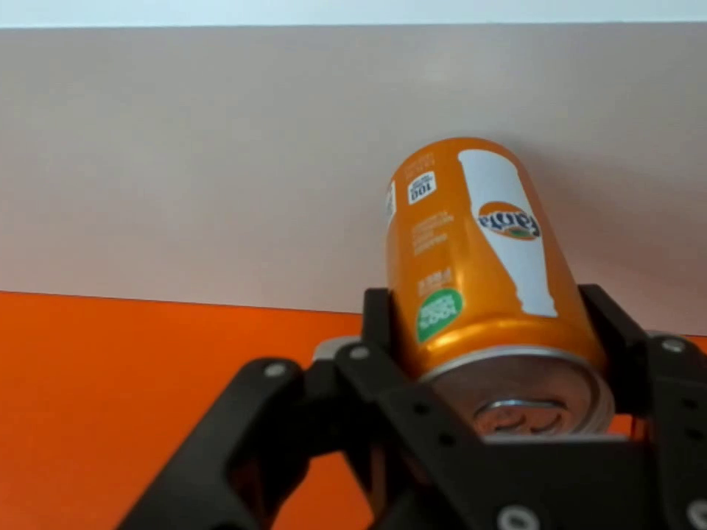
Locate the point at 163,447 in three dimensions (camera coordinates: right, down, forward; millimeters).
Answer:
(-106, 102, 308)

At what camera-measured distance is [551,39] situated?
0.168 m

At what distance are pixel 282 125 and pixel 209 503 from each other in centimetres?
16.2

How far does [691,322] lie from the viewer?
11.53 inches

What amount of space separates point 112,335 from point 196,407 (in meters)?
0.082

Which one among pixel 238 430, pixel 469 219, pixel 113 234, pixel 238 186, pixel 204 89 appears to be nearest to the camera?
pixel 238 430

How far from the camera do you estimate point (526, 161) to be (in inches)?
8.32

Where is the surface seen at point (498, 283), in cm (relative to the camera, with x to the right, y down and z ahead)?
(3.7, 0.5, 13.6)

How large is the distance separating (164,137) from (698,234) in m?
0.238

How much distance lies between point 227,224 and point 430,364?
6.86 inches

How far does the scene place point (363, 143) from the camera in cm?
21.8

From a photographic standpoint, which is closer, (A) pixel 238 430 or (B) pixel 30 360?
(A) pixel 238 430

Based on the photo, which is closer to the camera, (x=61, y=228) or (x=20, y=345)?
(x=61, y=228)

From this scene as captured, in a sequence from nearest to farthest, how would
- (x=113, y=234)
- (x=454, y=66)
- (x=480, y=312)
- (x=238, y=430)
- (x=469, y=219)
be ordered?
(x=238, y=430) → (x=480, y=312) → (x=469, y=219) → (x=454, y=66) → (x=113, y=234)

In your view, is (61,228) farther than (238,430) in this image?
Yes

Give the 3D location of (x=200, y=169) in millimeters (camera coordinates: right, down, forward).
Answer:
(-69, -43, 246)

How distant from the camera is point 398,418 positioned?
9.2 cm

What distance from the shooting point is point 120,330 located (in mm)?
356

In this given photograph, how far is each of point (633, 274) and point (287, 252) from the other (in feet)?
0.587

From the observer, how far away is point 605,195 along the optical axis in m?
0.221

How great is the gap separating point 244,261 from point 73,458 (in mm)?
147

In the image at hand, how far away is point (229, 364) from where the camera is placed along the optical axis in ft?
1.092

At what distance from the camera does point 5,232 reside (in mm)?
316
